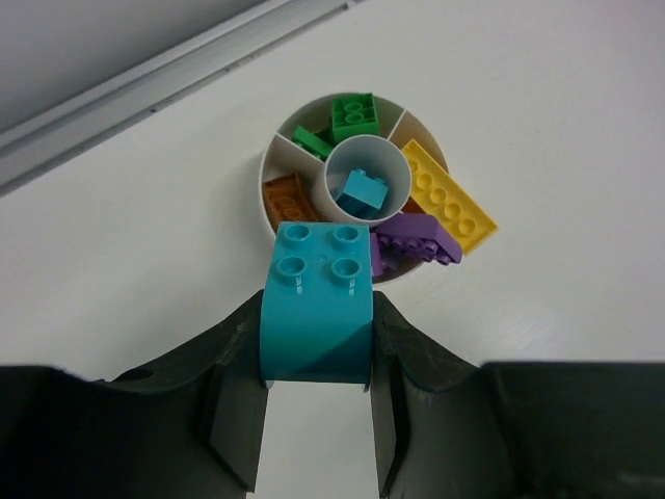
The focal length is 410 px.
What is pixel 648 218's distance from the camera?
1.508ft

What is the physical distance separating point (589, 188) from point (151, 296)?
1.538 ft

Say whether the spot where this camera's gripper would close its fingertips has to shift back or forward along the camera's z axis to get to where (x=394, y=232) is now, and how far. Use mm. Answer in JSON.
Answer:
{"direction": "forward", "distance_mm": 146}

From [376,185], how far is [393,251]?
5.1 cm

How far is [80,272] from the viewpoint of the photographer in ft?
1.136

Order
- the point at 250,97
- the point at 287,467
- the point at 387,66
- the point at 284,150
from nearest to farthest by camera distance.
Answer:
the point at 284,150 < the point at 287,467 < the point at 250,97 < the point at 387,66

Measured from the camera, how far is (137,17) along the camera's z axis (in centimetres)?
35.9

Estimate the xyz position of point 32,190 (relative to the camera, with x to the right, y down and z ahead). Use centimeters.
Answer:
(-26.1, -5.5, 34.6)

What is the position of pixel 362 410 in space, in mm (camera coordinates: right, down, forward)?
(25, 145, 379)

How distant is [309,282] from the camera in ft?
0.394

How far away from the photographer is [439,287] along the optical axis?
40.5cm

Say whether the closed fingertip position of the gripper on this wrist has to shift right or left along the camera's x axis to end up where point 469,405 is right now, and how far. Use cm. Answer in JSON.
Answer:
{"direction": "right", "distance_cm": 2.0}

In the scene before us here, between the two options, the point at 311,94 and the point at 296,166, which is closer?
the point at 296,166

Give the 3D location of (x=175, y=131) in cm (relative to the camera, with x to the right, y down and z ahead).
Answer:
(-14.8, -11.4, 37.3)

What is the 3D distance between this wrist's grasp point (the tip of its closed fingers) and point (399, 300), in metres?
0.258

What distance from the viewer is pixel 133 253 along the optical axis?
1.168 ft

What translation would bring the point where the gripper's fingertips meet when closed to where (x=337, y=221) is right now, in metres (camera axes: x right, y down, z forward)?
(0.007, -0.040, 0.140)

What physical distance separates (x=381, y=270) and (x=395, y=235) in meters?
0.030

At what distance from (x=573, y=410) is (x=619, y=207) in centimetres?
52.4

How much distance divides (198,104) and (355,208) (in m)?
0.191

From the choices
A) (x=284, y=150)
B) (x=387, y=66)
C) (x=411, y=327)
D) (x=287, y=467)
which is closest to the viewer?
(x=411, y=327)

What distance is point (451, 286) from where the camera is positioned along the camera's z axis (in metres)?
0.407

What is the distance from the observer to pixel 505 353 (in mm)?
411

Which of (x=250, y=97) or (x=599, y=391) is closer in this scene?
(x=599, y=391)

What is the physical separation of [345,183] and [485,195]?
19.2cm

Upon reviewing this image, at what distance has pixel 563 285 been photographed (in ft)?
1.413

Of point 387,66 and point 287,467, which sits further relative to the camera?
point 387,66
